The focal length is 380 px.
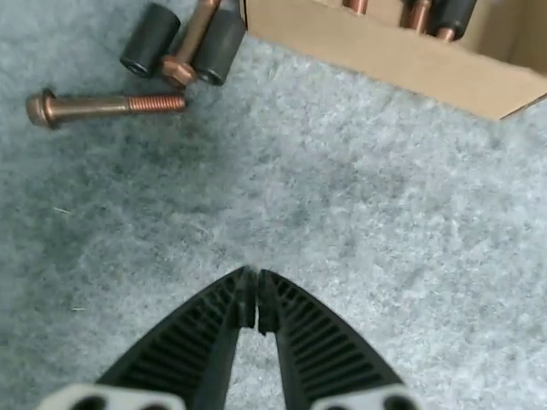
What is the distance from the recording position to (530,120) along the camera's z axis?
216 millimetres

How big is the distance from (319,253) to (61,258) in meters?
0.12

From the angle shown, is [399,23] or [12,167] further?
[399,23]

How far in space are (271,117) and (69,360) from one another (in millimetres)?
154

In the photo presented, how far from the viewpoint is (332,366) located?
8.7 cm

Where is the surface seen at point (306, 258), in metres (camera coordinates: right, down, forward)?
(0.012, 0.027, 0.195)

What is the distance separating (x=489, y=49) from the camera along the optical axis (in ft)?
0.71

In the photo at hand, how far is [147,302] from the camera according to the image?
18.5 centimetres

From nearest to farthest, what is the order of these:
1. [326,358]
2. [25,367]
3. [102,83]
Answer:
1. [326,358]
2. [25,367]
3. [102,83]

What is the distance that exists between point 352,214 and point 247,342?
8.3 cm

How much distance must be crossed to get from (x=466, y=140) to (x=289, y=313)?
6.27 inches

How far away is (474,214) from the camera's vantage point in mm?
207

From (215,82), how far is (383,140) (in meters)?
0.09

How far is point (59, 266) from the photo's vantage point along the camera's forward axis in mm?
185

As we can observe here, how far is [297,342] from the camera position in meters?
0.10

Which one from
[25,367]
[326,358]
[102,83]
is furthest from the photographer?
[102,83]

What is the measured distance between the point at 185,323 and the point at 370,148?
0.14 m

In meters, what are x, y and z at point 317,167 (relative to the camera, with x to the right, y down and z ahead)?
(0.018, -0.020, 0.203)

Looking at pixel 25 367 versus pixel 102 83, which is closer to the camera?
pixel 25 367

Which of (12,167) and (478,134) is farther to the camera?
(478,134)

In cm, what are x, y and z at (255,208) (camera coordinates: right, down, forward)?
(-1.4, 0.2, 19.7)

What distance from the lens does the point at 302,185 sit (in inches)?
7.91

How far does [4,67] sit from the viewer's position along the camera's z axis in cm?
19.9
